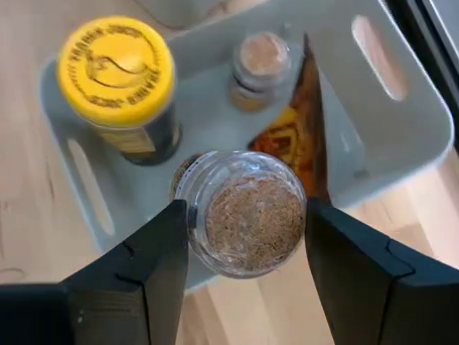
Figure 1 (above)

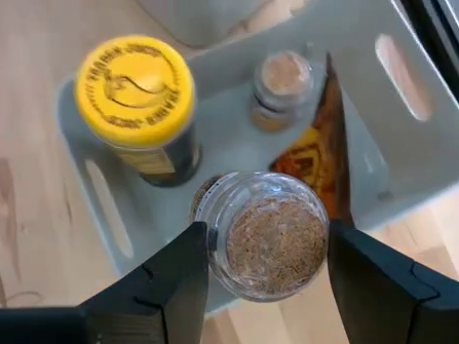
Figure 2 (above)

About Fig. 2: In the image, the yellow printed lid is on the left.
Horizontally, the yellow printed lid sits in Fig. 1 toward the left.
